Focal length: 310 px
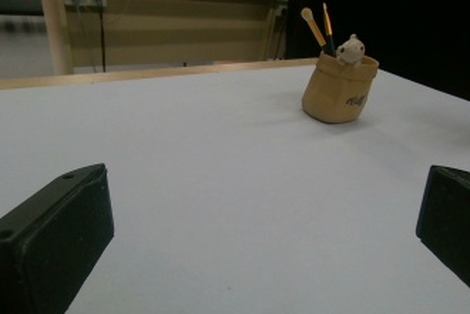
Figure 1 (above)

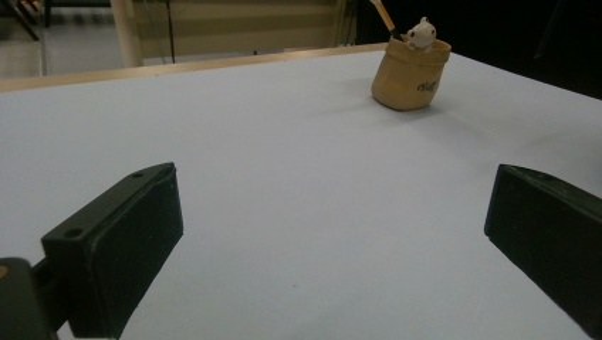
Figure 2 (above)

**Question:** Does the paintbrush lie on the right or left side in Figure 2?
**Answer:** right

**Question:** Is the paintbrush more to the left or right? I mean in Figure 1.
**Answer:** right

